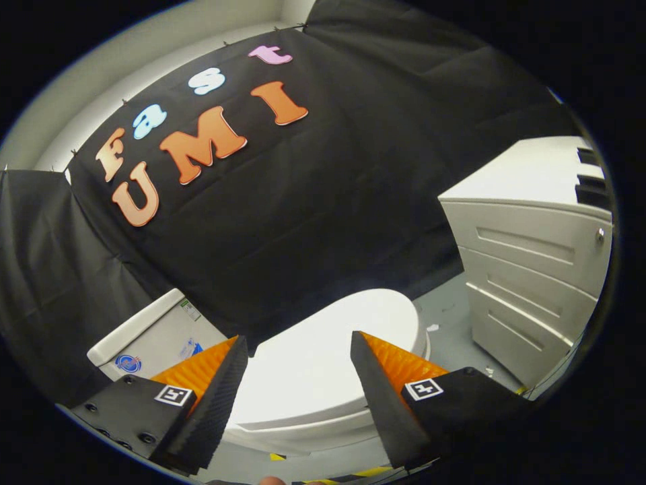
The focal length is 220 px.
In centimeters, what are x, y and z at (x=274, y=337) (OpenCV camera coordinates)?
(-13.5, 31.9, 57.8)

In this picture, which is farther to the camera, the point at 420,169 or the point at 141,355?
the point at 420,169

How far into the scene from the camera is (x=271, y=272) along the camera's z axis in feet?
3.598

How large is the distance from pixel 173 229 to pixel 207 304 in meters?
0.553

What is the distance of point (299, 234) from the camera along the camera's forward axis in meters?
1.054

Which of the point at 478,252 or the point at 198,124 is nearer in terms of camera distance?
the point at 478,252

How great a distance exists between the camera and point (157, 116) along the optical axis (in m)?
0.770

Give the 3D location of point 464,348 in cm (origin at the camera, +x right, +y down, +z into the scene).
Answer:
(58.8, 47.0, 65.1)

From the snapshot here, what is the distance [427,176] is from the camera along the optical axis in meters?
1.015

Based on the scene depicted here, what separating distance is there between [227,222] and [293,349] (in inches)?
30.41

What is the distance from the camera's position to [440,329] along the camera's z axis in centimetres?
83.8

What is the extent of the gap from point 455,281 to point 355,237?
632 millimetres

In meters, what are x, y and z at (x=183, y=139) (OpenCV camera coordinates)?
(-0.690, -0.620, 0.845)

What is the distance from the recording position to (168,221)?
3.164 ft

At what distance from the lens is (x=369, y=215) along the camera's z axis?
1.064 meters

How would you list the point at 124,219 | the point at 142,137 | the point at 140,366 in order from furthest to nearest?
the point at 124,219, the point at 142,137, the point at 140,366

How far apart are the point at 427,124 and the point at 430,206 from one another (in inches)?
20.35

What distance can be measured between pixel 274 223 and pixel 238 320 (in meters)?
0.717

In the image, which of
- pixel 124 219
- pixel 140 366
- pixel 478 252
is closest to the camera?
pixel 140 366

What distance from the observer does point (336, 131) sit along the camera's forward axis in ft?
3.072

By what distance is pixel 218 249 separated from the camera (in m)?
1.038

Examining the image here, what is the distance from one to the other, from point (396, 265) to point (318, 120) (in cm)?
93.0

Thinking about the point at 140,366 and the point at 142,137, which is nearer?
the point at 140,366
